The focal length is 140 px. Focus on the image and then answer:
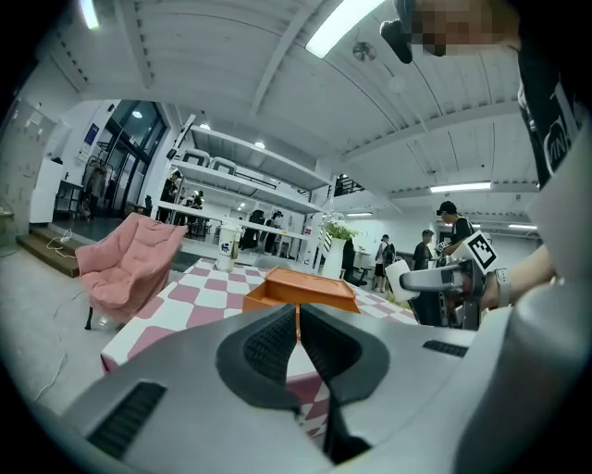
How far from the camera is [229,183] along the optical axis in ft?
4.831

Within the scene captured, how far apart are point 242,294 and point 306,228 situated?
1.773 metres

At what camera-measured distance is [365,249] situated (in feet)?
16.904

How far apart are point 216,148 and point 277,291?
1.908m

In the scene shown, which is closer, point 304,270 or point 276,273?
point 276,273

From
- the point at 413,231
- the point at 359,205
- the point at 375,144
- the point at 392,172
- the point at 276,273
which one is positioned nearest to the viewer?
the point at 276,273

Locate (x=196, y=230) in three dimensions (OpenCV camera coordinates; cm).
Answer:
(-349.0, -22.3, 428.4)

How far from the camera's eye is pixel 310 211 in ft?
6.972

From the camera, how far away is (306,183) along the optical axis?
212.9 cm

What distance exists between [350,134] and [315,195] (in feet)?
4.181

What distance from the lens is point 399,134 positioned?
5.077ft

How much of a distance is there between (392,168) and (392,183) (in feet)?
2.301

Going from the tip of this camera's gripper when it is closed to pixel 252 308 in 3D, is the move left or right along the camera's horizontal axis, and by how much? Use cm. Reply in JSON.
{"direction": "left", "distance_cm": 9.2}

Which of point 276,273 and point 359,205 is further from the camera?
point 359,205

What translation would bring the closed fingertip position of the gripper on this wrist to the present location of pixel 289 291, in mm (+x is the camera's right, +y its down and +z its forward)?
(-28, 94, 250)

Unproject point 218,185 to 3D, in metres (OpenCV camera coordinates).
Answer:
(-1.026, -0.672, 1.651)

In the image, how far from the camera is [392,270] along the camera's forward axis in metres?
0.203

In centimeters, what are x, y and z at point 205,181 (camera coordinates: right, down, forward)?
(-116.7, -70.3, 155.2)

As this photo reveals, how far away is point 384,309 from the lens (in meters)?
0.435

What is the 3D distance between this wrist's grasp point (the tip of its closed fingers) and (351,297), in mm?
284

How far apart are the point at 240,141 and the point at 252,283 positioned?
1.526 metres

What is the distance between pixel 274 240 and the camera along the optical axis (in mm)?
4583

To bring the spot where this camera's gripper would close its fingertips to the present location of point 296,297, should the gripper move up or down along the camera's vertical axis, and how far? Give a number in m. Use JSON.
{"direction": "down", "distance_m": 0.112}

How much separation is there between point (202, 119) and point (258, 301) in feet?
20.959

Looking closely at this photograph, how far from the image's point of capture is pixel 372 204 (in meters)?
4.665

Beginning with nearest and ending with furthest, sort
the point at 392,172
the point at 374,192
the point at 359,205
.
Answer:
the point at 392,172, the point at 374,192, the point at 359,205

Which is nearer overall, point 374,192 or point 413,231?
point 374,192
